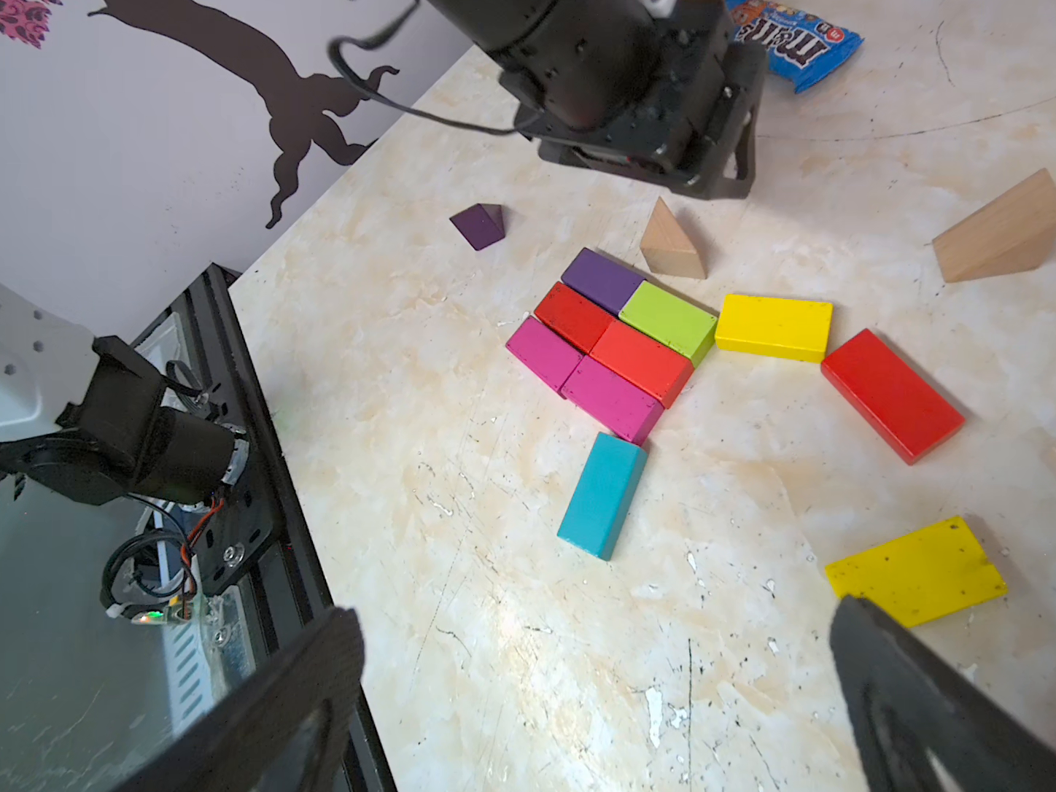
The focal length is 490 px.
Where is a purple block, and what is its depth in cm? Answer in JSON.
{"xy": [594, 277], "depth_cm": 35.1}
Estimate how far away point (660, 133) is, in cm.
20.7
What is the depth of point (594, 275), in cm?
35.2
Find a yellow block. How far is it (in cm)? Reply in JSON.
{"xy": [930, 575], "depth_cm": 20.7}
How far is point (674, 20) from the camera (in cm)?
21.4
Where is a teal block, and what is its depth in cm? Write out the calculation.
Pixel: (594, 517)
Opposite edges: (578, 485), (628, 506)
Span in the image = sqrt((628 - 578)^2 + (506 - 485)^2) = 54 px
Actual span ≈ 3.1 cm
Depth = focal length * actual span / span in the image = 490 * 3.1 / 54 = 28.1 cm
